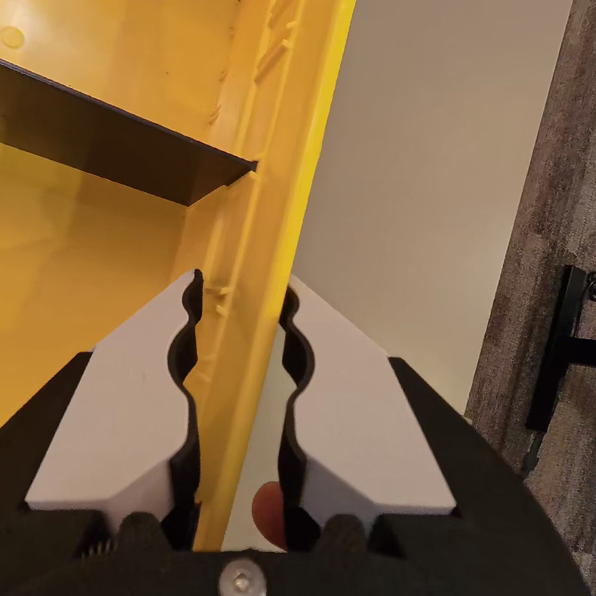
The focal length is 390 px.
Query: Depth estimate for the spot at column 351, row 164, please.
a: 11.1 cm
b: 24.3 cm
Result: b
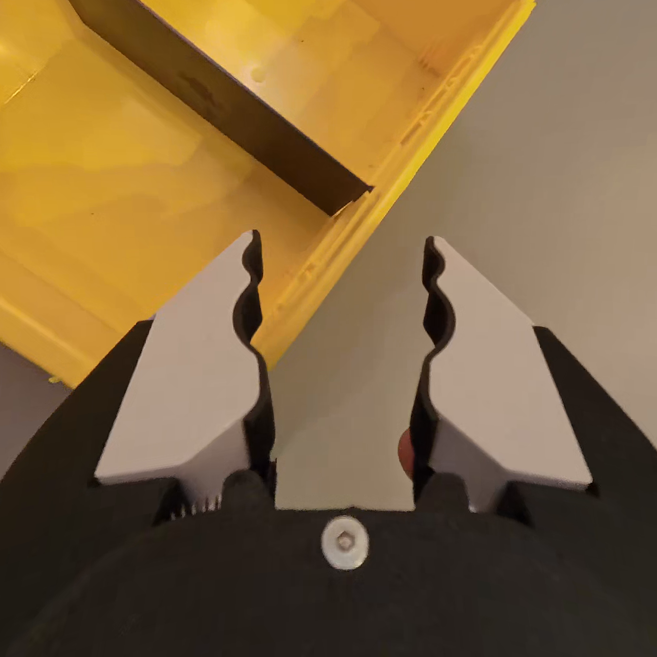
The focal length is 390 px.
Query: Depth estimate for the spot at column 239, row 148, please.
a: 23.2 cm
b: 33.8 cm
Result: a
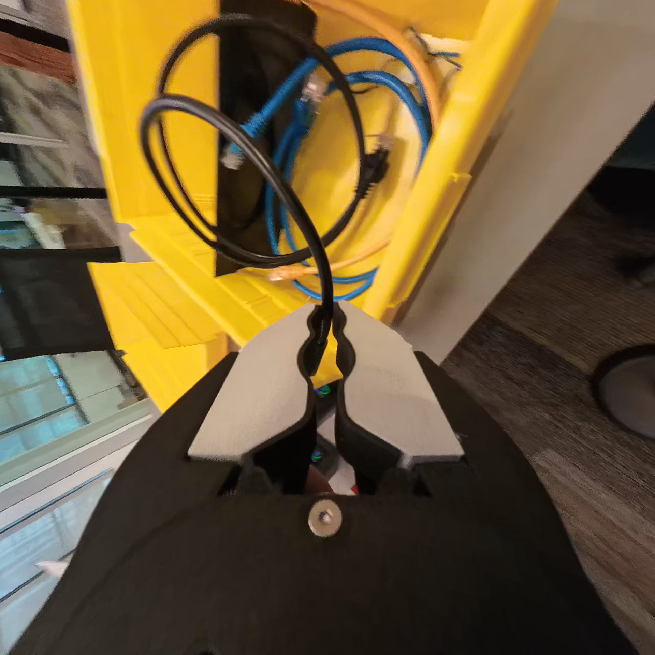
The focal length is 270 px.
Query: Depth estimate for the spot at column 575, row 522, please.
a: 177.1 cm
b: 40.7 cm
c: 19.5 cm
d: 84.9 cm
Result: d
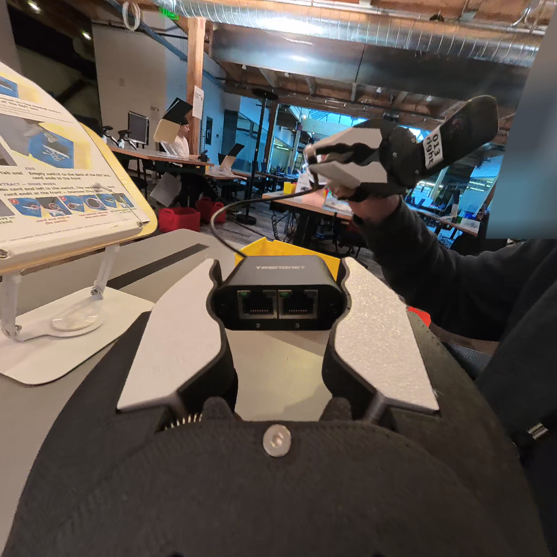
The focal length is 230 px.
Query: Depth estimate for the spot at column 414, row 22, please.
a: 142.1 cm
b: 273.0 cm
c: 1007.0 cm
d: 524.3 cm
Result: b
